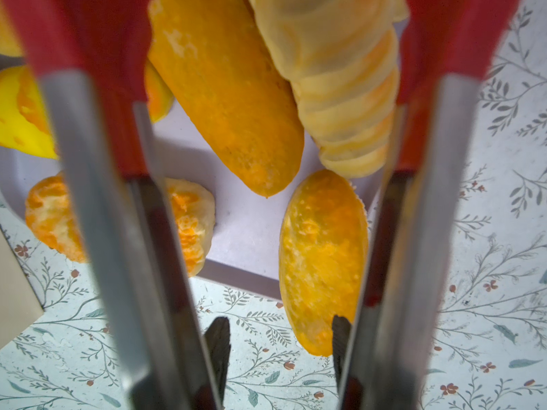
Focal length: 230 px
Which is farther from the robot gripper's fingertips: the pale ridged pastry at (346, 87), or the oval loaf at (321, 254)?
pale ridged pastry

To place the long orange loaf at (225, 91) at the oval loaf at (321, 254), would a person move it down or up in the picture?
down

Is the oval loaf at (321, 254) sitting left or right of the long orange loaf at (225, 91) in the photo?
right

